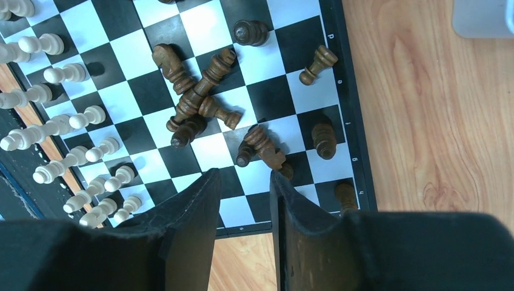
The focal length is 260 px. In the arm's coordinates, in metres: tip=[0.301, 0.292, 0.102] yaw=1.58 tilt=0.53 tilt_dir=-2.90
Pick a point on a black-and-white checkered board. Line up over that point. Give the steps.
Black-and-white checkered board: pixel (111, 30)
Spot straight below the gripper: (256, 142)
Offset right in the image ≈ -0.116 m
Offset up in the image ≈ 0.082 m
Image right, in the arm's axes = (cos(yaw), sin(yaw)) = (cos(1.58), sin(1.58)) = (-0.009, 1.000)
Image up, in the arm's axes = (-sin(yaw), cos(yaw)) = (-1.000, -0.009)
Move = offset right * image right + offset up * image up = -0.116 * (-0.009, 1.000) + 0.082 * (-1.000, -0.009) = (-0.081, -0.117) m
Goal = tip + move = (0.301, 0.292) + (-0.081, -0.117) = (0.220, 0.175) m
Length of the move = sqrt((-0.081)^2 + (-0.117)^2) = 0.142 m
Already lined up (within 0.02 m)? 0.142 >= 0.02, so no
